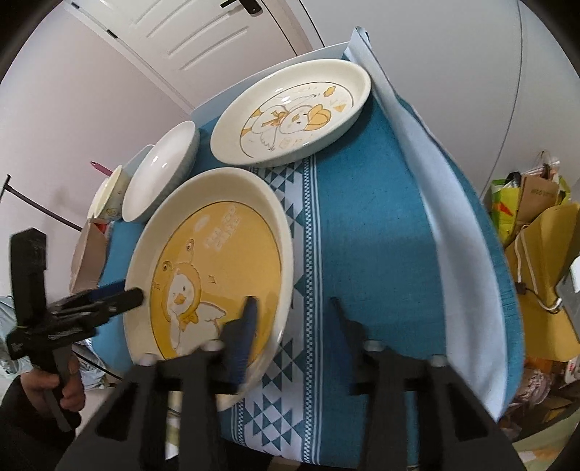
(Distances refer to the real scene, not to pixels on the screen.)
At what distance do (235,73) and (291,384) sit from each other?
4.444 feet

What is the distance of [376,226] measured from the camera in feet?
0.415

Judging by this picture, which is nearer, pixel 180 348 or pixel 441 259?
pixel 441 259

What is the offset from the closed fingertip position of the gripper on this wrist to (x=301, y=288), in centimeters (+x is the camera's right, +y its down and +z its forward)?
(0.5, -1.2, 0.7)

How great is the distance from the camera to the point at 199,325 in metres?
0.159

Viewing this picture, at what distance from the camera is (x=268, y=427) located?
10.7 centimetres

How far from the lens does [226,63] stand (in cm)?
84.3

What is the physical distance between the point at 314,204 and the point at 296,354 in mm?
100

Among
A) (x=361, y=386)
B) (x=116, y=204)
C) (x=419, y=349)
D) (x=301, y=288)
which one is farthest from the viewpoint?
(x=116, y=204)

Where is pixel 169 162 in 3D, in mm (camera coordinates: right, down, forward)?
(-204, -146, 317)

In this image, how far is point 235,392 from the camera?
0.067 m

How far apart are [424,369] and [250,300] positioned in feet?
0.280

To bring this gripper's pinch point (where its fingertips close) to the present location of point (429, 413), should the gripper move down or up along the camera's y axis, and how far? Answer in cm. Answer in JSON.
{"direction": "down", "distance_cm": 1.9}

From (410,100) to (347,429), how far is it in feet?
1.967

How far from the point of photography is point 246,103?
0.230 meters

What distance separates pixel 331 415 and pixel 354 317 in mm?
60

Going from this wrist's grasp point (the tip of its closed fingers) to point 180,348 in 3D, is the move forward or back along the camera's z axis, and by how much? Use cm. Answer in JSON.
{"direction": "forward", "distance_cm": 3.1}

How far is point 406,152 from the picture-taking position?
0.130 meters

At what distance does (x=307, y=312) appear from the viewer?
0.421 ft

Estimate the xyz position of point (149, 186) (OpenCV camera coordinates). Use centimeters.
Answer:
(-24.2, -10.6, 31.7)

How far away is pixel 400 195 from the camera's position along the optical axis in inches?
4.99

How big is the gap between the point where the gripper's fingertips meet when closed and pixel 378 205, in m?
0.084

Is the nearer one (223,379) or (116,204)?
(223,379)

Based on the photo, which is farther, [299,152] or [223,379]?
[299,152]

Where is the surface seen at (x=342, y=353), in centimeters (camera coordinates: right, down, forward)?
(2.1, 4.2, 8.0)

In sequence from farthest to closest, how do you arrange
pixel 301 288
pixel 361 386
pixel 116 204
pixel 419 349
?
pixel 116 204 > pixel 301 288 > pixel 419 349 > pixel 361 386

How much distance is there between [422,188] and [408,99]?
45.9 cm
